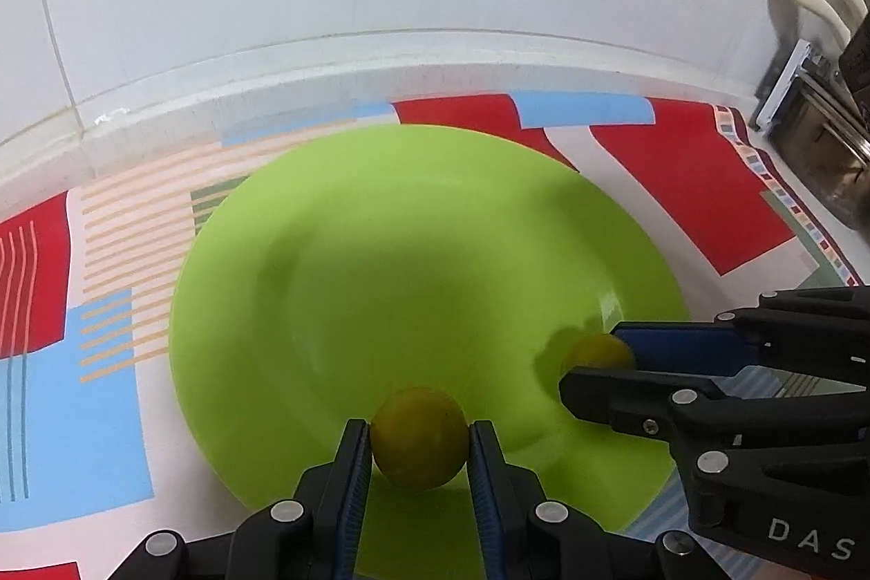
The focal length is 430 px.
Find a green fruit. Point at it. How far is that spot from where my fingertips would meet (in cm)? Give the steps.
Where the fingertips would meet: pixel (418, 435), depth ≈ 13.1 cm
Green fruit: pixel (417, 434), depth ≈ 10.9 cm
Forward = object depth - fingertip depth = 10.9 - 13.1 = -2.2 cm
Right of the fingertips ≈ 0.0 cm
Down from the fingertips ≈ -0.6 cm
Total distance = sqrt(forward^2 + right^2 + down^2) = sqrt((-2.2)^2 + 0.0^2 + (-0.6)^2) = 2.3 cm
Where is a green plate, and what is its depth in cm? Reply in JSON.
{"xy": [387, 259], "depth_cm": 18.3}
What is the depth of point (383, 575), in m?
0.104
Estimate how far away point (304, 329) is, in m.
0.159
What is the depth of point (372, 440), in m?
0.114
